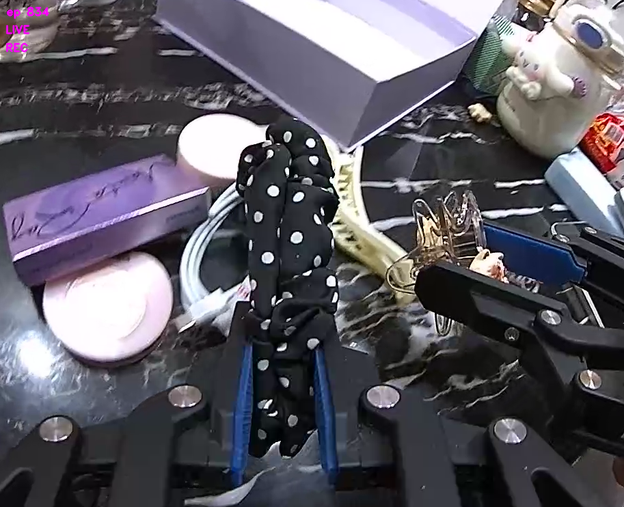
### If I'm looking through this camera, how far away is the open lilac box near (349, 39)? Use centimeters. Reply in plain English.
38.6 cm or so.

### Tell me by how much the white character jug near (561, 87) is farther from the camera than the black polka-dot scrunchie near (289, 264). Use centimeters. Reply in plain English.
Close to 17.6 cm.

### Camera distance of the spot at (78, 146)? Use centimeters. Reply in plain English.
About 20.8 cm from the camera.

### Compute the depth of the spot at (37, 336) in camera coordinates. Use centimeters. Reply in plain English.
14.5 cm, roughly.

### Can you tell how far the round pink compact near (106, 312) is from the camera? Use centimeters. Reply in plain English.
I'd estimate 15.3 cm.

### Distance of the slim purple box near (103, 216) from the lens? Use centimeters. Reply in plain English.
It's roughly 15.3 cm from the lens.

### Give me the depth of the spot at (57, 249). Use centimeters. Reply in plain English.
About 14.3 cm.

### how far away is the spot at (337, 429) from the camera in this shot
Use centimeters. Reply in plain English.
The depth is 7.7 cm.

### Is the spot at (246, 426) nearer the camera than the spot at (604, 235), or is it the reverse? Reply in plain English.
The spot at (246, 426), I think.

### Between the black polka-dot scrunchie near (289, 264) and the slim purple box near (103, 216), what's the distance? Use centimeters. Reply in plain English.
The distance is about 9.1 cm.

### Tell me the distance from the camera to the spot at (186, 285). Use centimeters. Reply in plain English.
Maybe 17.5 cm.

